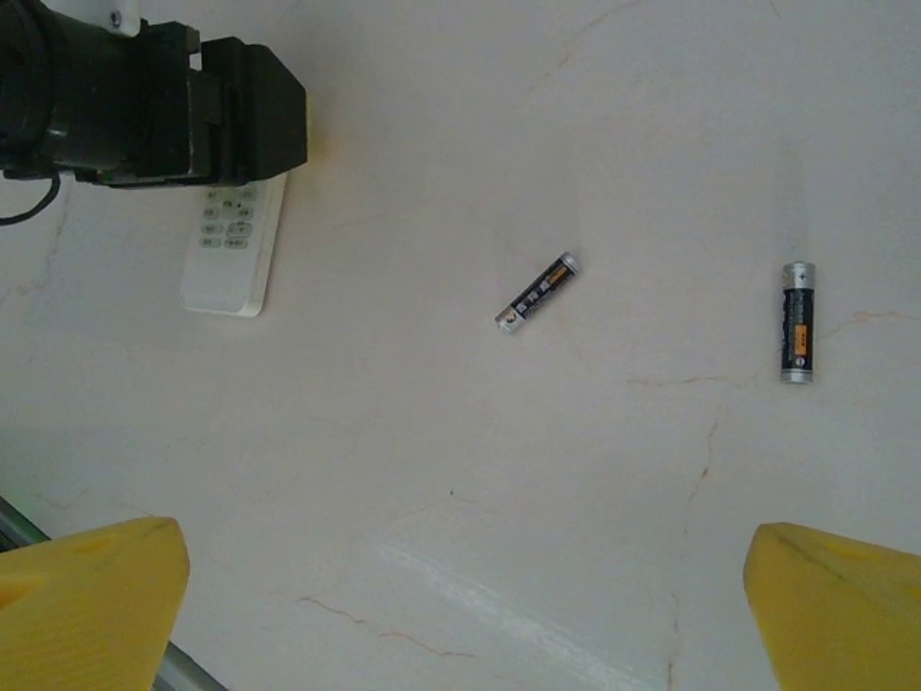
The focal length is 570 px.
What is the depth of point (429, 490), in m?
0.26
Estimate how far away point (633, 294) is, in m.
0.23
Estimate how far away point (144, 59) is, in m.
0.22
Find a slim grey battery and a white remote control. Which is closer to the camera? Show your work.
Slim grey battery: pixel (564, 269), depth ≈ 23.6 cm
White remote control: pixel (228, 259), depth ≈ 31.7 cm
Depths: 23.6 < 31.7
Closer to the camera: slim grey battery
